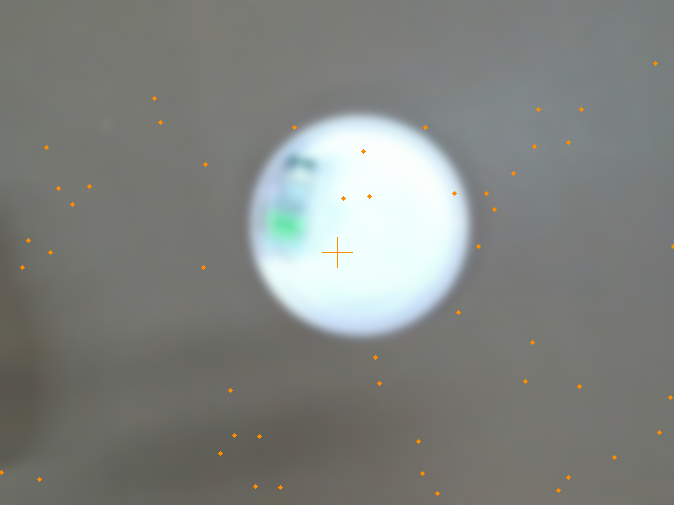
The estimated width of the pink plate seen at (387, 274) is 185 mm.
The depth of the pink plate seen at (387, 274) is 595 mm.
